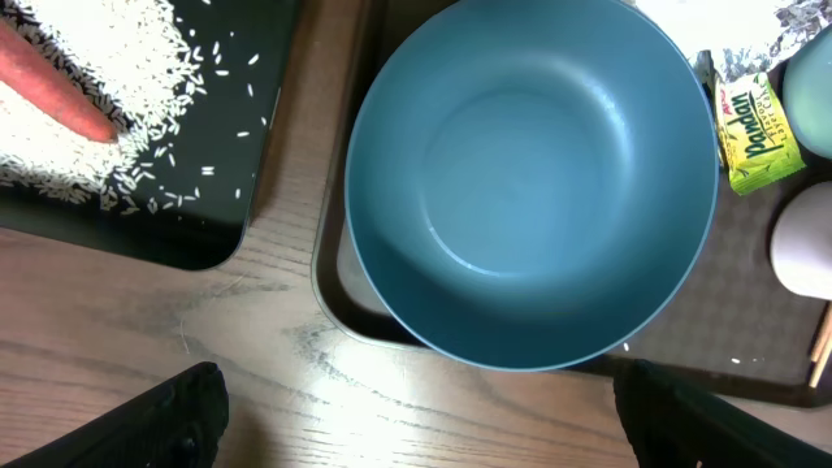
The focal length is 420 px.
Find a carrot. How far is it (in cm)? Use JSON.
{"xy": [30, 76], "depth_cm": 20.7}
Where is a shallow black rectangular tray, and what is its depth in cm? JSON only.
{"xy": [186, 238], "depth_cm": 24.8}
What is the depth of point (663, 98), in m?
0.23
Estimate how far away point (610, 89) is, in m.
0.25
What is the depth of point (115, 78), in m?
0.23
